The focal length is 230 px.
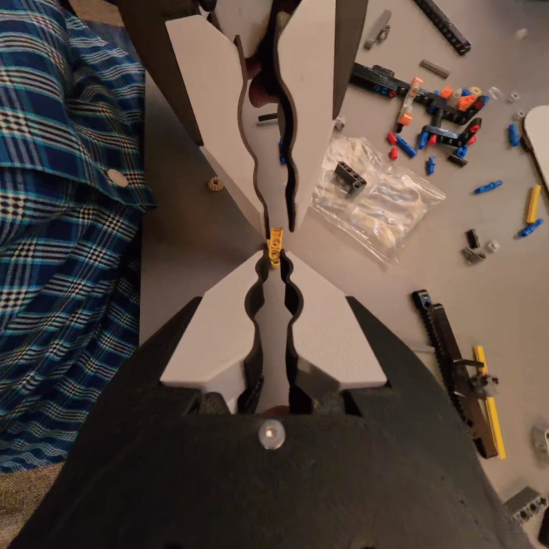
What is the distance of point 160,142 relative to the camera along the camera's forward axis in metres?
0.20

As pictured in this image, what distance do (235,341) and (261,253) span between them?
0.06 meters

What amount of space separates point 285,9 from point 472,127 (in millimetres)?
186

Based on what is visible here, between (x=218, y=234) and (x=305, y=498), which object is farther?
(x=218, y=234)

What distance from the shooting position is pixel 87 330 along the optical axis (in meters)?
0.16

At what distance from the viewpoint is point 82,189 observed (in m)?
0.10

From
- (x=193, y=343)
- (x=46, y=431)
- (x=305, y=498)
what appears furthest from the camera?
(x=46, y=431)

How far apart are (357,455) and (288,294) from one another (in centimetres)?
6.9

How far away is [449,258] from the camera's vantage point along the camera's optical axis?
0.19 m

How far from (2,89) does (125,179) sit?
0.173 ft

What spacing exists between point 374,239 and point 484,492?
0.17 meters

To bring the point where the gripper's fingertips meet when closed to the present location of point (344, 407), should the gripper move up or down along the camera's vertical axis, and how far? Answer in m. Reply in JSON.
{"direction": "down", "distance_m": 0.049}

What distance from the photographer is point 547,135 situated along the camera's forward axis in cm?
22.2

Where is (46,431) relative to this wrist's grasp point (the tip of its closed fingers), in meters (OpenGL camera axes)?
(-0.174, -0.134, -0.023)

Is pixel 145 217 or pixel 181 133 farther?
pixel 181 133

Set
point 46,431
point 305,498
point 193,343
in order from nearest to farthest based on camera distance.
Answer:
point 305,498 → point 193,343 → point 46,431

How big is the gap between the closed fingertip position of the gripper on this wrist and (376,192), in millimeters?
114

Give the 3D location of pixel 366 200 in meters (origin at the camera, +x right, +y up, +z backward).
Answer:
(0.079, 0.063, -0.197)

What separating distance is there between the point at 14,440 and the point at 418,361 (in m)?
0.27

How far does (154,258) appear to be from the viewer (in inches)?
6.92

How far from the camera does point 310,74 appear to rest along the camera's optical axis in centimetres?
10.0

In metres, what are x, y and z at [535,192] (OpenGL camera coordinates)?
(0.232, 0.073, -0.204)

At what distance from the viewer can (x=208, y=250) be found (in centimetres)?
18.0

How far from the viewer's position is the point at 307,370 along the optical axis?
6.9 cm

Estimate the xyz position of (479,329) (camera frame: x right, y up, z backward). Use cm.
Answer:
(15.8, -4.3, -17.7)

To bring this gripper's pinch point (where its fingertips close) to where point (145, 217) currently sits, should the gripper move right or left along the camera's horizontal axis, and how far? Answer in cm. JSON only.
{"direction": "left", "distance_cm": 10.3}

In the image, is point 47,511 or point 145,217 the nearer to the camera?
point 47,511
